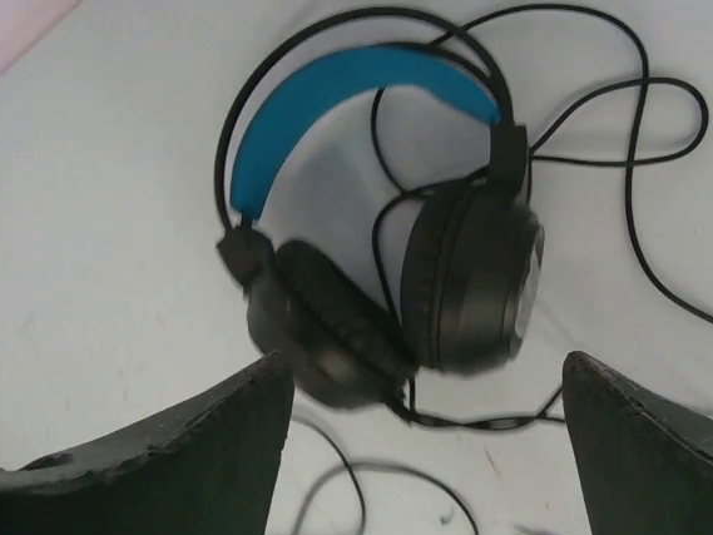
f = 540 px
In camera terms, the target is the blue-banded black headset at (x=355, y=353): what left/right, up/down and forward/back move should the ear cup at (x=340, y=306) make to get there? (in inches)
right by 0.3 in, then down by 0.9 in, then back by 0.0 in
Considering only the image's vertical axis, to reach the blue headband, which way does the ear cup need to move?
up
